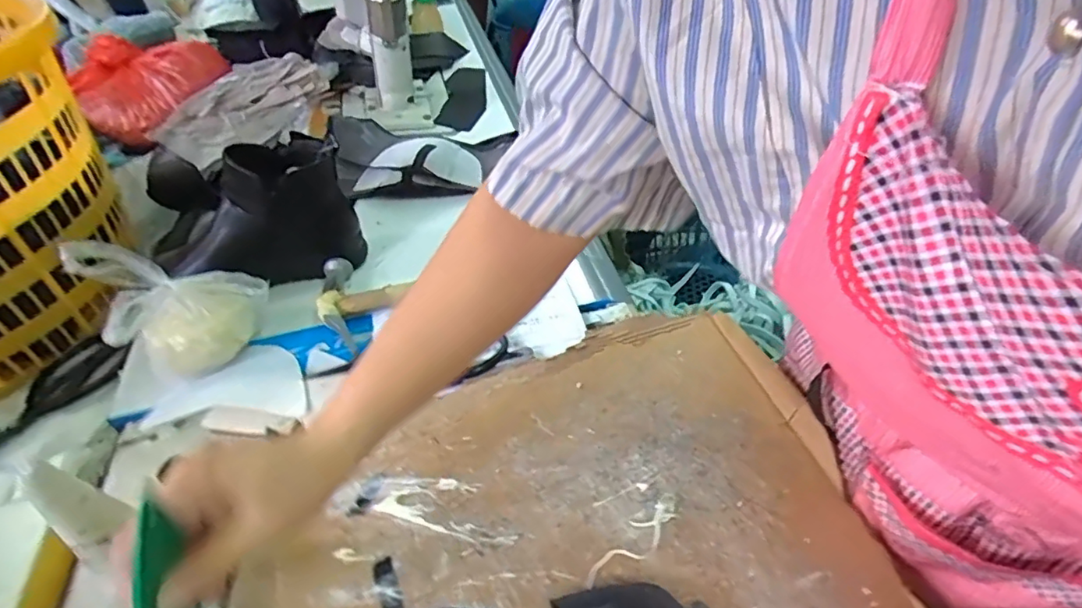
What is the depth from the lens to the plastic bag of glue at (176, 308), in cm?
53.0
